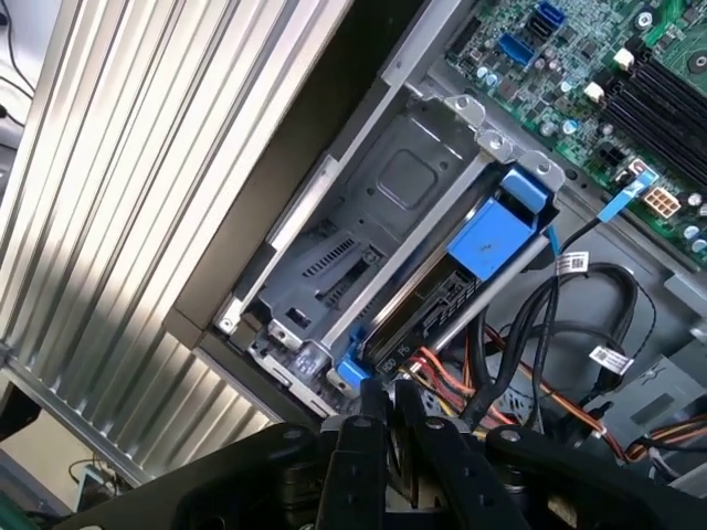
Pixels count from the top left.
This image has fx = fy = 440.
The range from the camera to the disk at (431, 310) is 0.19 m.
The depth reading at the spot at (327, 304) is 0.24 m.
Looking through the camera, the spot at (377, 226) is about 0.34 m away.
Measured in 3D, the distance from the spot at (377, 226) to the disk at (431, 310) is 0.16 m.
